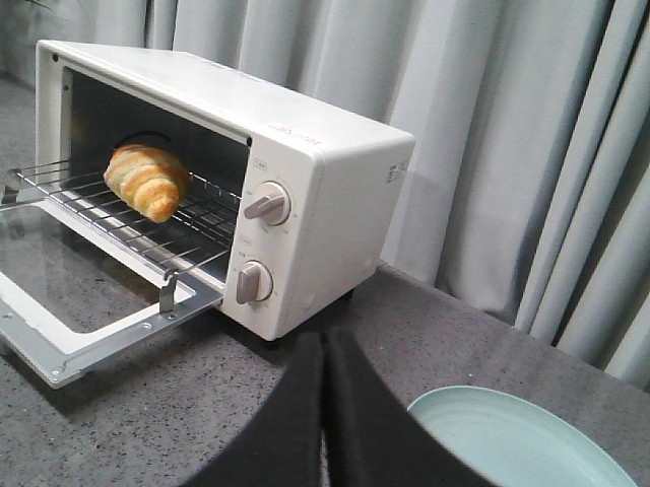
> From where this photo was taken, how far away is pixel (201, 117)?
~17.2 in.
> how far away is pixel (329, 315) from the camera in this shot
~22.2 in.
> is the camera less than 50 in away from pixel (635, 150)
Yes or no?
Yes.
> which is nearer, pixel (580, 105) or pixel (283, 62)
Pixel (580, 105).
> Estimate how far pixel (283, 62) lies from pixel (580, 105) in the physical scene.
~17.2 in.
